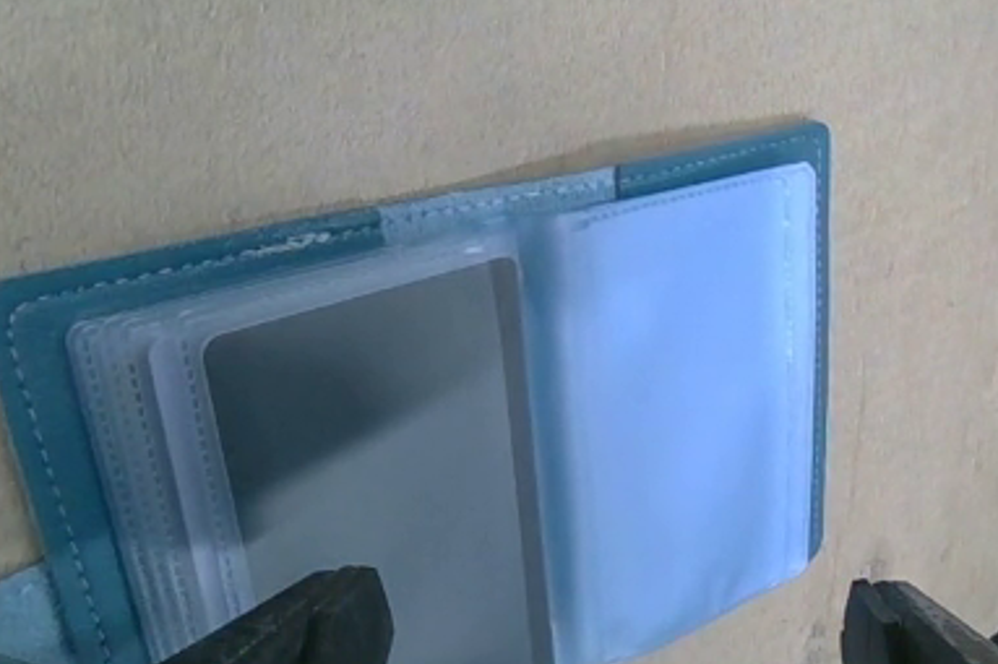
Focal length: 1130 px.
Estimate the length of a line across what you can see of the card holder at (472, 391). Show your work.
True span ≈ 15.0 cm
Edges: (43, 565), (821, 417)
Span in pixels = √((821 - 43)² + (565 - 417)²) = 792 px
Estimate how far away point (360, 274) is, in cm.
16.8
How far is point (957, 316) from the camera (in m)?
0.29
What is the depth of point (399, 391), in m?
0.17
